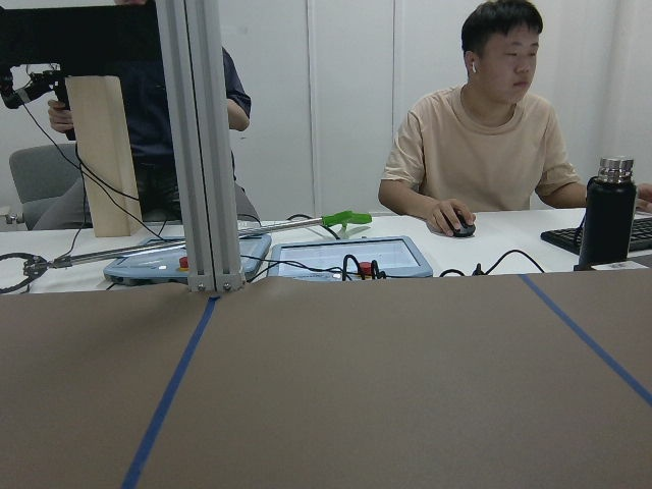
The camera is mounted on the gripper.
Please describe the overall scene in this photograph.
A brown surface marked with lines of blue tape fills the foreground, and a metal post rises at its far edge. Behind it is a white table holding light blue trays, cables, a keyboard and a dark bottle. One person sits at the table using a computer mouse, while another person is partly hidden behind the post and other equipment on the left.

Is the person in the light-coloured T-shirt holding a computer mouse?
Yes, a black one.

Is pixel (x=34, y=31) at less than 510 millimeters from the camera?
No

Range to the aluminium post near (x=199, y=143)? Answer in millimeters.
About 542 millimeters

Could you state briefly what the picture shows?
The picture shows an indoor workspace with a taped brown surface in front of a white table, where two people are present among cables, trays and other equipment.

